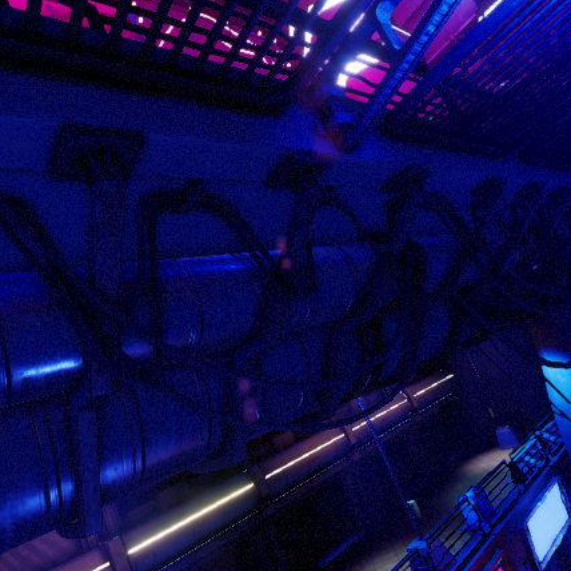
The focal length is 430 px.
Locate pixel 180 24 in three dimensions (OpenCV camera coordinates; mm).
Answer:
(-756, -1850, 3169)

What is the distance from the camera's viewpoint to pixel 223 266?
362cm

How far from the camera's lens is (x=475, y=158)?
5.25m

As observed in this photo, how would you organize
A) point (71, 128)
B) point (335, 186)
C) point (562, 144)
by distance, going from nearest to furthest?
point (71, 128), point (335, 186), point (562, 144)

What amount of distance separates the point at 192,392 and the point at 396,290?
2.76 metres

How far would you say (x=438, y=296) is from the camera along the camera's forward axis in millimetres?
6242

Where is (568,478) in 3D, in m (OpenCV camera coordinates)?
(11.40, 7.82, 17.16)

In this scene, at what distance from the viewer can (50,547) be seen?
11.2 metres

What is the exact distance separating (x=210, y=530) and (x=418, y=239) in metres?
11.6

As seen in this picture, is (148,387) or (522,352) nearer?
(148,387)

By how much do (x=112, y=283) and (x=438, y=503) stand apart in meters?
19.6

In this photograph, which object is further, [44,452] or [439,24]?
[44,452]

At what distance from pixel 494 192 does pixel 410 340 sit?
2.67 meters

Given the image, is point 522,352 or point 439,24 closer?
point 439,24

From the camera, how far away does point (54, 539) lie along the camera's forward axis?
37.0 feet

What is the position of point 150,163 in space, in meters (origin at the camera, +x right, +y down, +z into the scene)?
(-0.79, -0.70, 2.51)

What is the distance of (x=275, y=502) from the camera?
14.9m

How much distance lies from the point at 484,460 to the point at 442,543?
1132 centimetres

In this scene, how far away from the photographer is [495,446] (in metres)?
22.9

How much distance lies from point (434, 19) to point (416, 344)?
15.3ft

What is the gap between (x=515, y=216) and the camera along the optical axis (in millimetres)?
7194

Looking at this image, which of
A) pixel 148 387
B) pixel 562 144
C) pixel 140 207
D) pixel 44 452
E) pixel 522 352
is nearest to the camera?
pixel 140 207

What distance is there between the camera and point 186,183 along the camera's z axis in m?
2.98
